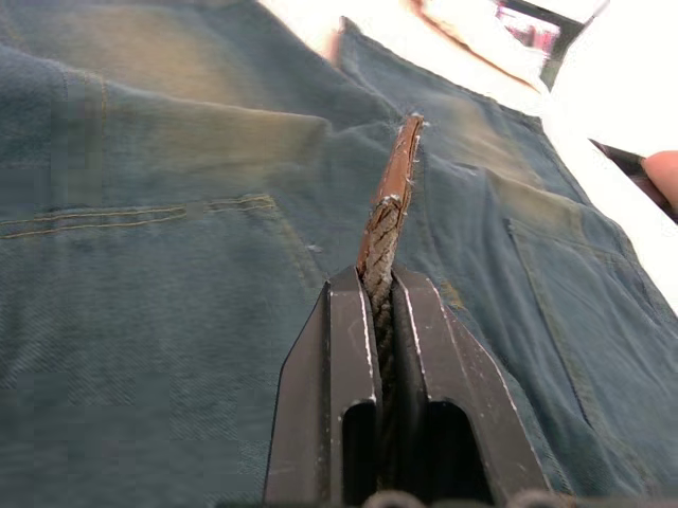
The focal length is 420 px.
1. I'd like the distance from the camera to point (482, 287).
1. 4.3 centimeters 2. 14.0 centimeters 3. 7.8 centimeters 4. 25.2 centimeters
4
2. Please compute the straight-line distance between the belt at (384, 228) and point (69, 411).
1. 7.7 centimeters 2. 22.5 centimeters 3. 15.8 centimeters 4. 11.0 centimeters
4
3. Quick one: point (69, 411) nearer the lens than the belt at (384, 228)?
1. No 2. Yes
1
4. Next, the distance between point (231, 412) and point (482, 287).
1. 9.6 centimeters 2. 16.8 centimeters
2
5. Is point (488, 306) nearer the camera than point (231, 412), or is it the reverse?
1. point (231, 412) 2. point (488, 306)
1
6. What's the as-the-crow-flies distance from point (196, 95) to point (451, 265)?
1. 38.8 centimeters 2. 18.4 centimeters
2
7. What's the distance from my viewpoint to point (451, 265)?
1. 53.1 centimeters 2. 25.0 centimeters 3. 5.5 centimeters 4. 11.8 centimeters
2
